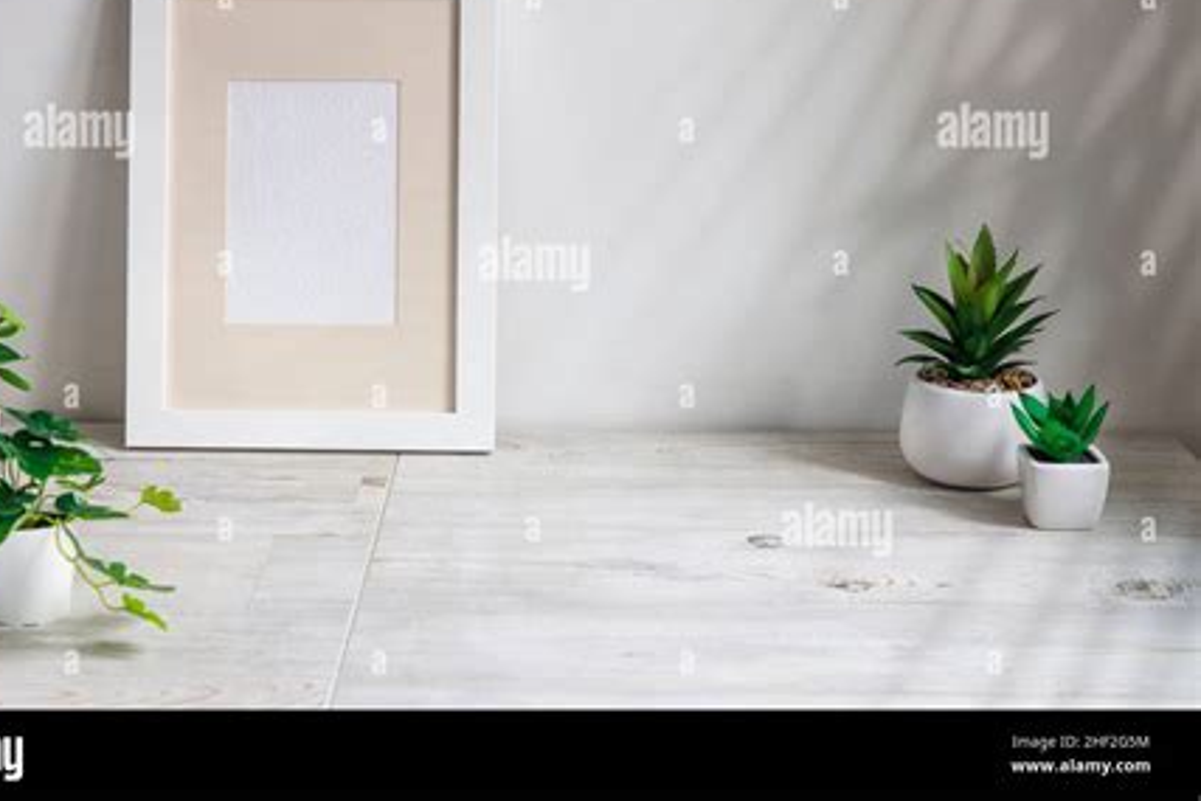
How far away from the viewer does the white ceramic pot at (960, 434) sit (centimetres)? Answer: About 161.9 centimetres
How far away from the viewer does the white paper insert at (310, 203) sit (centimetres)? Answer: About 172.9 centimetres
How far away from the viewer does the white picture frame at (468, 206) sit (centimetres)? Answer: About 171.4 centimetres
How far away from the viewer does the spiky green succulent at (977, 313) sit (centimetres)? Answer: About 162.5 centimetres
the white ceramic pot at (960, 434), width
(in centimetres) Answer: About 7.7 centimetres
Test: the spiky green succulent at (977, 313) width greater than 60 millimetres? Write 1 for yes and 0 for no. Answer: 1
